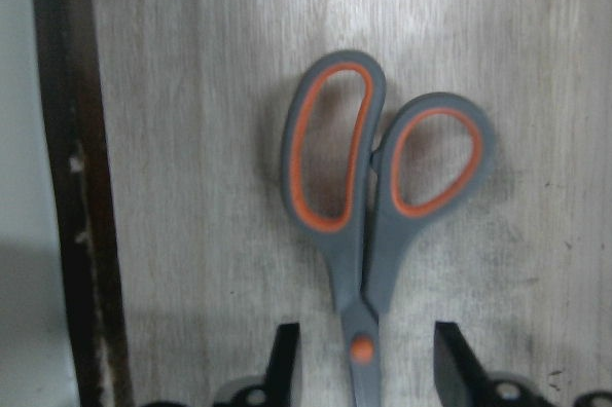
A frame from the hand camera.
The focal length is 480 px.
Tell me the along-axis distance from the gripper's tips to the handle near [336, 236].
3.2 cm.
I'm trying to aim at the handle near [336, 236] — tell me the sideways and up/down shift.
Left 1.0 cm, up 3.1 cm.
